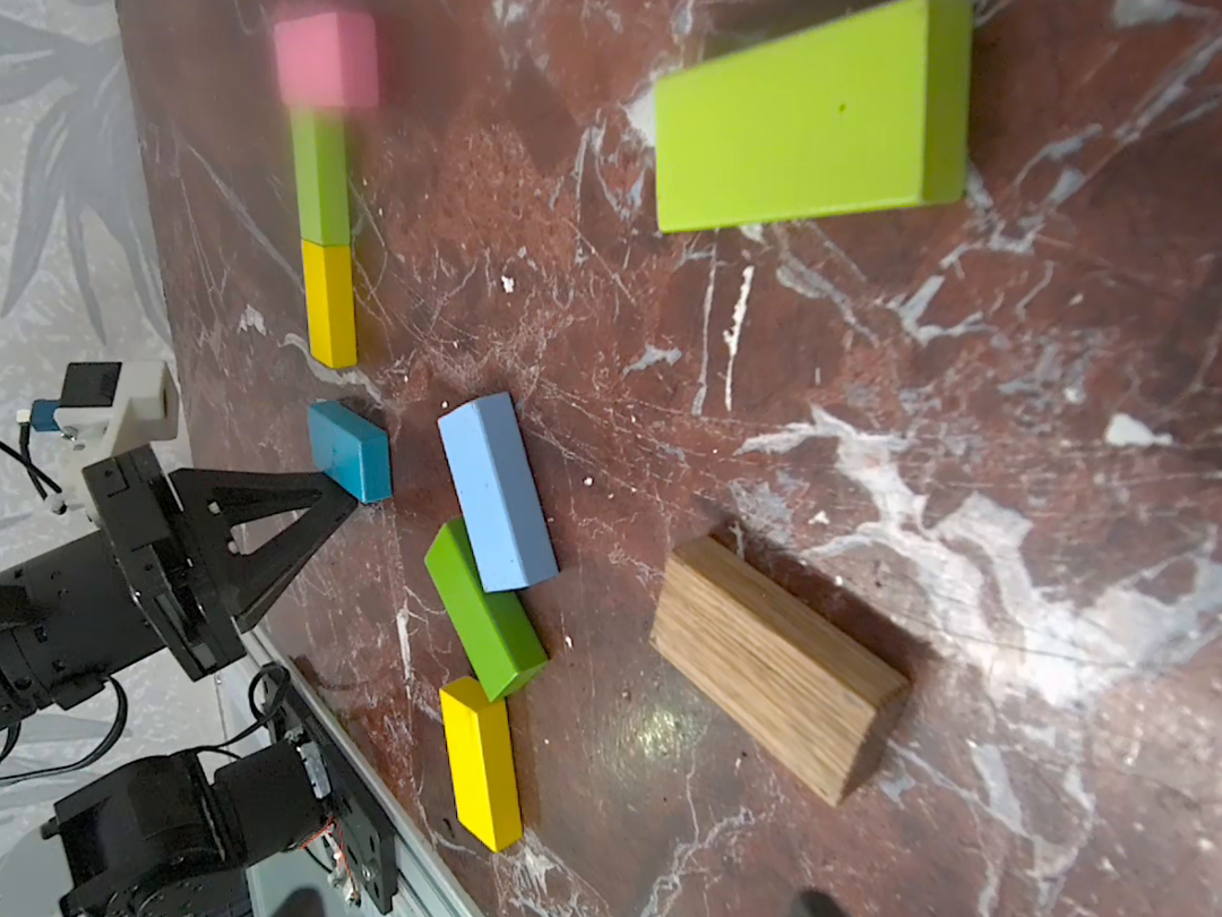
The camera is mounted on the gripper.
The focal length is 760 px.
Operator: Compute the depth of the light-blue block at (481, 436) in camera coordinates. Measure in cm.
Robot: about 25.2 centimeters
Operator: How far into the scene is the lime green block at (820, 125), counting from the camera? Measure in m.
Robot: about 0.137 meters
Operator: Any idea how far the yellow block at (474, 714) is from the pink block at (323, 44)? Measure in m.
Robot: about 0.243 meters
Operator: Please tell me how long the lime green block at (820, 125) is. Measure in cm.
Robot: about 6.1 centimeters
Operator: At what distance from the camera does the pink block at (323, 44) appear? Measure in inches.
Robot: about 11.0 inches
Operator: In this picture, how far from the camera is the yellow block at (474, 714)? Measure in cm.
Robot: about 30.3 centimeters
